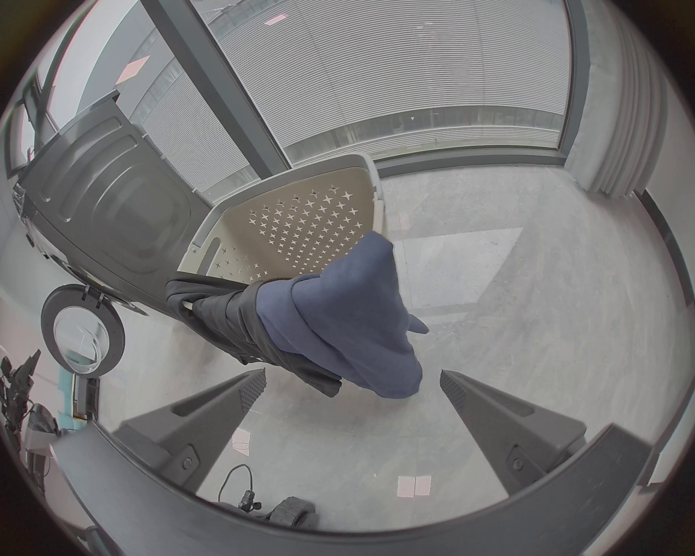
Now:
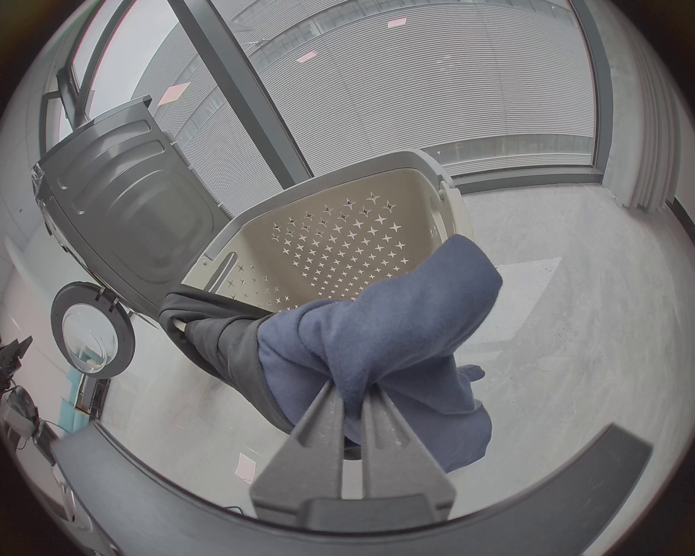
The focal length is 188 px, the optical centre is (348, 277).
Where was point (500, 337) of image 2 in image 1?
[445, 298]
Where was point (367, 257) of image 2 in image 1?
[332, 235]
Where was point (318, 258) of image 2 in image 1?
[291, 237]
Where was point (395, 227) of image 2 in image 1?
[353, 211]
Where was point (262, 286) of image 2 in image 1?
[244, 264]
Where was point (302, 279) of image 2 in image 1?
[277, 255]
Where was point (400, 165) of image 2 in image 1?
[353, 164]
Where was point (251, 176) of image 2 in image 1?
[219, 155]
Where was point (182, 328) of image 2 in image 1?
[190, 307]
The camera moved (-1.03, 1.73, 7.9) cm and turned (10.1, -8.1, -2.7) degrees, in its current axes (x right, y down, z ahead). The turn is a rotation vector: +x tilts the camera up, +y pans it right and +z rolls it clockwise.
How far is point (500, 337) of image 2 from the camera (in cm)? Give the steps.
Match in image 1: (445, 298)
Lens distortion: too large to triangulate
Depth ≈ 32.0 cm
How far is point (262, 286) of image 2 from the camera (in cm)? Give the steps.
Match in image 1: (244, 264)
Lens distortion: too large to triangulate
Depth ≈ 39.6 cm
